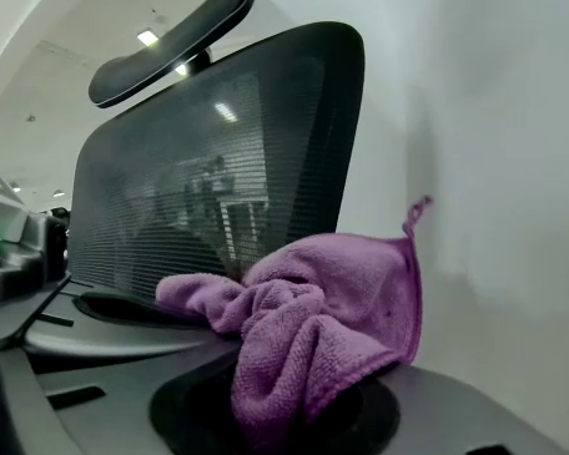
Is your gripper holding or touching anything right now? A purple cloth is bunched up against the dark gripper parts at the bottom of the view, and it appears to be touching or held by them.
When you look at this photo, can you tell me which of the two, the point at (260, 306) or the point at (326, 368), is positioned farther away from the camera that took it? For the point at (260, 306) versus the point at (326, 368), the deeper object is the point at (260, 306).
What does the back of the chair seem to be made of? It seems to be made of a dark, see-through mesh stretched over a frame.
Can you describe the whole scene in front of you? A crumpled purple cloth is in the foreground, over the dark gripper parts near the bottom of the view. Behind it is a black office chair with a mesh back and a headrest, next to a plain pale wall. Bright ceiling lights are visible toward the upper left.
